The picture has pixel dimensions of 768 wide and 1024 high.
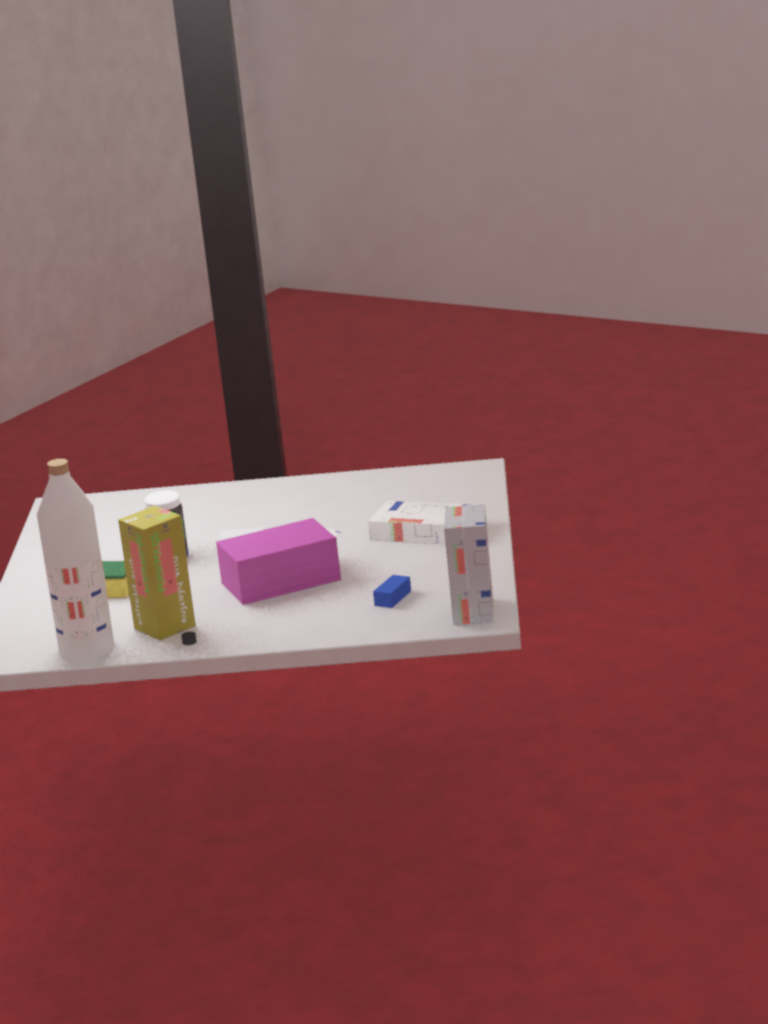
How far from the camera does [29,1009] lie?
153.56 inches

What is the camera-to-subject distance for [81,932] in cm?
411.0

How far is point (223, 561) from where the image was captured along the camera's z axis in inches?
151.84

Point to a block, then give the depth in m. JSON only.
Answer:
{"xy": [392, 591], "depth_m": 3.739}

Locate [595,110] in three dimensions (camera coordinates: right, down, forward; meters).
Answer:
(0.610, -1.158, 6.856)

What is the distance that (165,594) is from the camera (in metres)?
3.698

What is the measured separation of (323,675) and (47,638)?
4.225 feet

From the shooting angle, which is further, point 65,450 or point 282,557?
point 65,450

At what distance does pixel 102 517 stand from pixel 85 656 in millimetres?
606

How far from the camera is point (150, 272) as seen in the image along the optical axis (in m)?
7.192

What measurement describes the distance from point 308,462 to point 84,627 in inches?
100.99

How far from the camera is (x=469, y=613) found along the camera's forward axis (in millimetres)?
3650

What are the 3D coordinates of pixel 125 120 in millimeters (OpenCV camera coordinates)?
(-762, -1154, 7006)

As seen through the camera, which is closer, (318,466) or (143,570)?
(143,570)

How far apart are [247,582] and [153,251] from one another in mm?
3540

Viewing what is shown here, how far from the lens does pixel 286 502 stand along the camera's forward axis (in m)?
4.217

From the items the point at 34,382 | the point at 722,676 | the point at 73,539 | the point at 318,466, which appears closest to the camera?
the point at 73,539

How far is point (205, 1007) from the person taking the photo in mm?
3855
